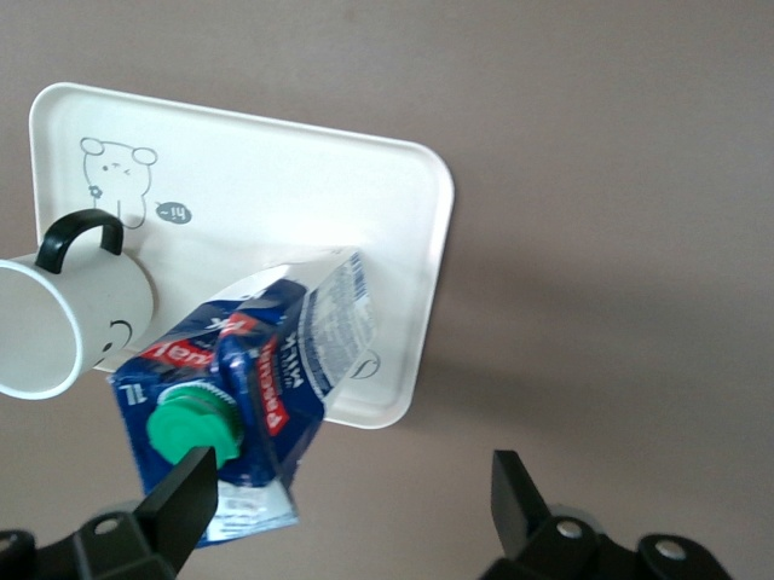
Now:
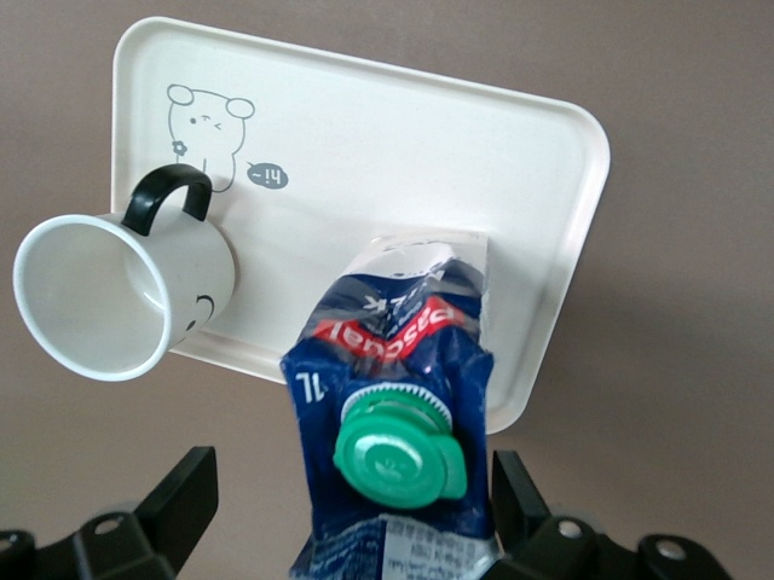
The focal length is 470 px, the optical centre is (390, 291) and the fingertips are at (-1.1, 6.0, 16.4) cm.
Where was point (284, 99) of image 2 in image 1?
[181, 147]
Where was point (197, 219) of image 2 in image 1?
[114, 253]
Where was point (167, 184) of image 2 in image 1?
[75, 227]
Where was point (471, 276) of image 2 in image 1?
[286, 291]
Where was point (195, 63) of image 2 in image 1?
[102, 119]
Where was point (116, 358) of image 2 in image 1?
[42, 379]
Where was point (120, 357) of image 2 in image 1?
[45, 378]
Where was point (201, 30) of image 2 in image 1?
[102, 93]
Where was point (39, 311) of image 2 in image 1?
out of view
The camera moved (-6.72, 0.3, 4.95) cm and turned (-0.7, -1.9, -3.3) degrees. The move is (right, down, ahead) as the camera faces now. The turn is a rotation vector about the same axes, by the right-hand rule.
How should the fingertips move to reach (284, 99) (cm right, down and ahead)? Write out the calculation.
In image 1: (181, 147)
Lens distortion: small
Without the rotation = (181, 147) rotated by (0.7, 1.9, 3.3) degrees = (207, 131)
Parallax in x = 207 - 284 = -77 px
Pixels from centre = 207 - 390 = -183 px
Depth = (focal length * move right - pixels from centre * move ahead) / parallax = (470 * (-6.72) - (-183) * 4.95) / (-77) = (-3158.4 - (-905.85)) / (-77) = -2252.55 / (-77) = 29.3 cm
Right of the camera ~ -6.6 cm
Down from the camera ~ -12.1 cm
From the fingertips = (right, down, depth) - fingertips = (-6.6, -12.1, 29.3) - (-1.1, 6.0, 16.4) = (-5.5, -18.1, 12.9) cm
If I closed now, would that point be between the fingertips? no
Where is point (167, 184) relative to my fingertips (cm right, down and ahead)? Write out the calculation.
In image 1: (75, 227)
Lens distortion: small
Without the rotation = (75, 227) rotated by (0.7, 1.9, 3.3) degrees = (101, 205)
Parallax in x = 101 - 167 = -66 px
Pixels from centre = 101 - 390 = -289 px
Depth = (focal length * move right - pixels from centre * move ahead) / parallax = (470 * (-6.72) - (-289) * 4.95) / (-66) = (-3158.4 - (-1430.55)) / (-66) = -1727.85 / (-66) = 26.2 cm
Right of the camera ~ -12.5 cm
Down from the camera ~ -6.1 cm
From the fingertips = (right, down, depth) - fingertips = (-12.5, -6.1, 26.2) - (-1.1, 6.0, 16.4) = (-11.4, -12.1, 9.8) cm
If I closed now, would that point be between the fingertips? no
